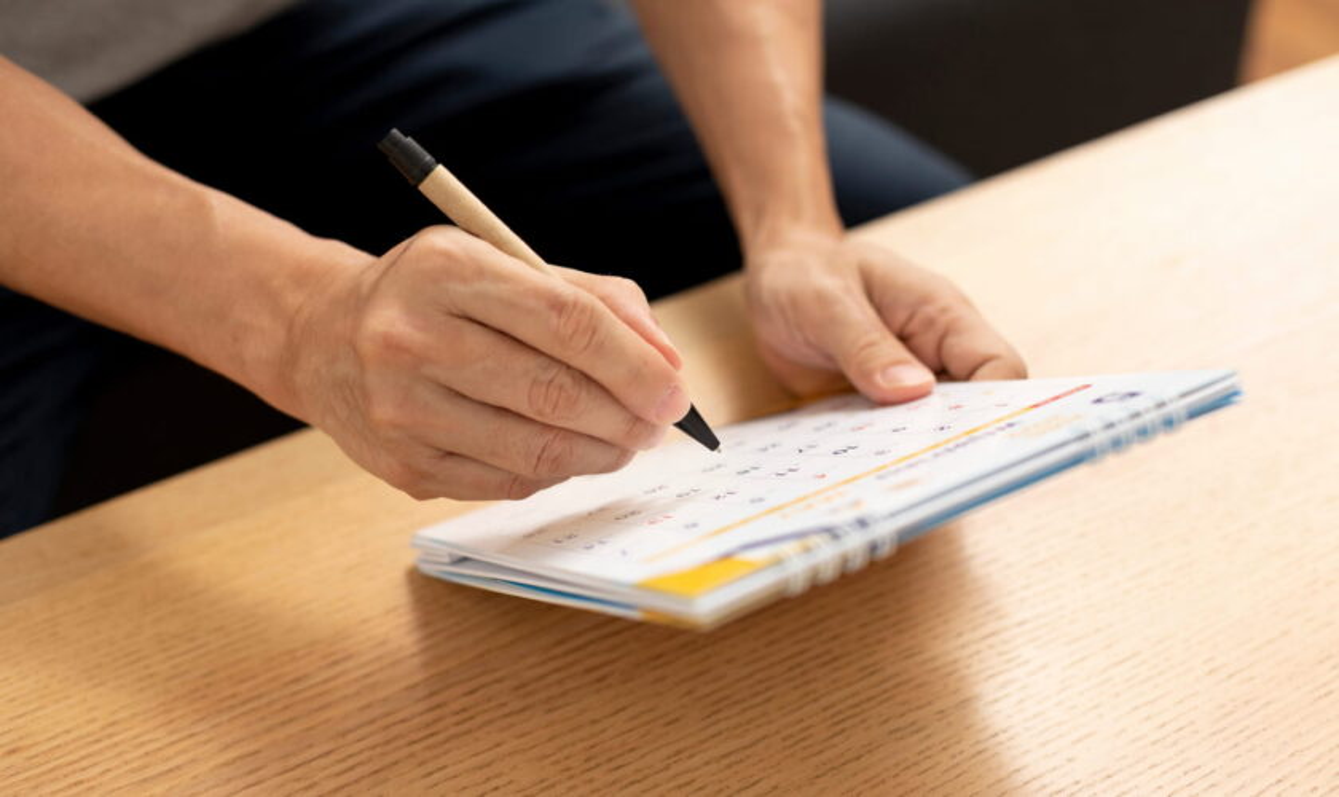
Given the calendar spiral binding at (877, 545) and the point at (1229, 545), return the one closer to the camera.

calendar spiral binding at (877, 545)

I need the actual distance from the point at (102, 188) to the calendar spiral binding at (877, 545), not the on-screen one. Report lengths in inches. Roughly is fine. Leave out the unit.

13

Length of the straight line joining the point at (592, 450) and the point at (381, 337)? Report lengths in inches. Roughly is fine. Leave out the unit.

3

At what distance from the camera does the point at (592, 450) appear? Report lengths in inches. Roughly is fine. Leave out the unit.

26

